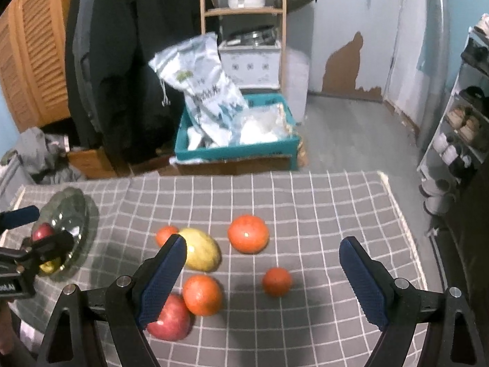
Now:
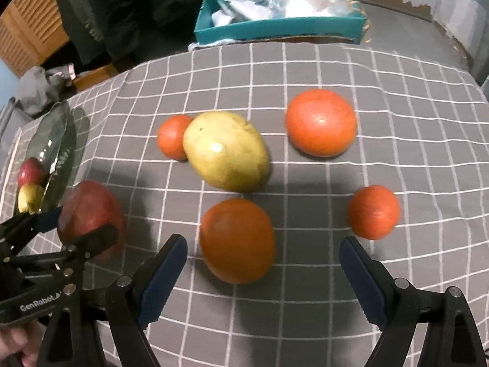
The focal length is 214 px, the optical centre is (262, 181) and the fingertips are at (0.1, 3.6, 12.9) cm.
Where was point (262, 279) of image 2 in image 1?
[215, 316]
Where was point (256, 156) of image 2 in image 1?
[211, 254]
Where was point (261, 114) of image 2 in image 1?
[217, 226]
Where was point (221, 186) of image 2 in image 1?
[193, 268]
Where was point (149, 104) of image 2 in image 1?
[146, 211]
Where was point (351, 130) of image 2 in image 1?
[263, 238]
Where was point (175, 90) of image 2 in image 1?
[163, 203]
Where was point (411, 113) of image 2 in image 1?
[316, 218]
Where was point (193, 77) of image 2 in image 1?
[175, 197]
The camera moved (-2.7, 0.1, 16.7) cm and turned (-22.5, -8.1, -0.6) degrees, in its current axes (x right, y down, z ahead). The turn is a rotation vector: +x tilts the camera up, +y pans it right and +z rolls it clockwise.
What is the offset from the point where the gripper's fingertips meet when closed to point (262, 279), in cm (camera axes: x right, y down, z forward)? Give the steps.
In image 1: (215, 316)
Lens distortion: too large to triangulate
Depth ≈ 16.8 cm
Right of the camera ≈ 0.0 cm
Down from the camera ≈ 8.3 cm
From the fingertips = (right, down, depth) - fingertips = (0.0, 8.3, 16.8) - (0.1, 3.6, 12.9) = (-0.1, 4.7, 3.9) cm
Is that point where the fingertips would close? no
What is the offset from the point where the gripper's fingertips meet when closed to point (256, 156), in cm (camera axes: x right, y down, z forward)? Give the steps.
In image 1: (211, 254)
Lens distortion: too large to triangulate
Depth ≈ 16.7 cm
Right of the camera = (x - centre x) * depth / focal length = (256 - 262) * 16.7 / 214 = -0.5 cm
Down from the camera = (y - centre y) * depth / focal length = (156 - 181) * 16.7 / 214 = -2.0 cm
From the fingertips = (right, down, depth) - fingertips = (-0.5, -2.0, 16.7) - (0.1, 3.6, 12.9) = (-0.6, -5.6, 3.8) cm
Is that point where the fingertips would close? no
